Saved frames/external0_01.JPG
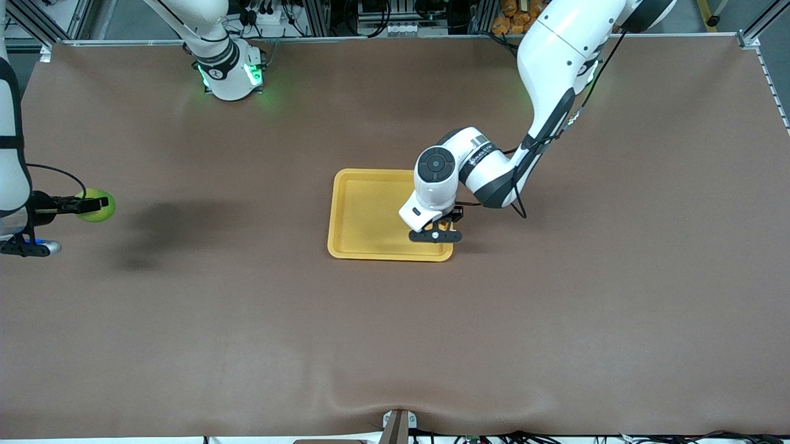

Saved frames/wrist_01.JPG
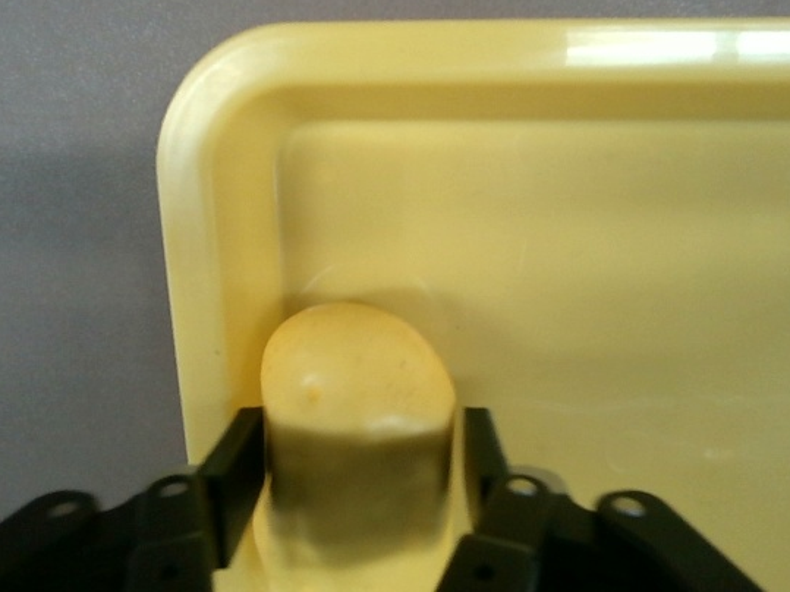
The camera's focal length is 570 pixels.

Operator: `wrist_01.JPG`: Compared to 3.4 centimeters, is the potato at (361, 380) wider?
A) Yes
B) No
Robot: A
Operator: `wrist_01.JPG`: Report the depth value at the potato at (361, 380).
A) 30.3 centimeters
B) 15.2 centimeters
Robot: B
